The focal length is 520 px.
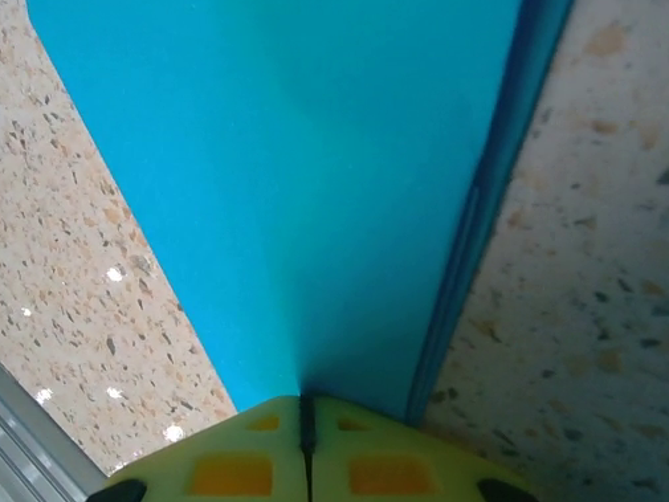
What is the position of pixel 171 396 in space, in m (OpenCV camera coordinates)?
(-0.040, 0.035, 0.124)

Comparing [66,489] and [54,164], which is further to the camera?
[66,489]

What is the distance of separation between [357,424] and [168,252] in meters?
0.050

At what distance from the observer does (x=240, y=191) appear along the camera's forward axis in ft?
0.270

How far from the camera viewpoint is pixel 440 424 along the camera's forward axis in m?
0.080

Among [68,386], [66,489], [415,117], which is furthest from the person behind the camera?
[66,489]

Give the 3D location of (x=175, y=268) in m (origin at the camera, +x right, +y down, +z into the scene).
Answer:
(-0.032, 0.003, 0.103)

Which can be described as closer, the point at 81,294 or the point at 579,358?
the point at 579,358

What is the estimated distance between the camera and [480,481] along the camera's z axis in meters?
0.064

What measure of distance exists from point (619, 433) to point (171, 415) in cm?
9.9

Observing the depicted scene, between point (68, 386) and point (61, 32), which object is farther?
point (68, 386)

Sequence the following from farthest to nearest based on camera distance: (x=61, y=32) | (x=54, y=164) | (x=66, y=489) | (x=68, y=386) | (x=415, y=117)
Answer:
1. (x=66, y=489)
2. (x=68, y=386)
3. (x=54, y=164)
4. (x=61, y=32)
5. (x=415, y=117)

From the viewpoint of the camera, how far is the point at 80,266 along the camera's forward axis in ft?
0.418

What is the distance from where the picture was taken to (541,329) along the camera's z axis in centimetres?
6.5

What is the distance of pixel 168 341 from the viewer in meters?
0.116

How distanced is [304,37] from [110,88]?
47mm

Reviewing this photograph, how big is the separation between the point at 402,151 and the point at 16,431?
0.225 metres

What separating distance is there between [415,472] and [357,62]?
0.176 ft

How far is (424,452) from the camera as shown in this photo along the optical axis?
0.234 ft

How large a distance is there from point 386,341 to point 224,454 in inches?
1.08

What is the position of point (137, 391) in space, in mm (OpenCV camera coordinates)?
(-52, 37, 134)

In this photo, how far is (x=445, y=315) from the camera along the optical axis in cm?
7.1

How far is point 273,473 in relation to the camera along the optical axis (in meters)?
0.067
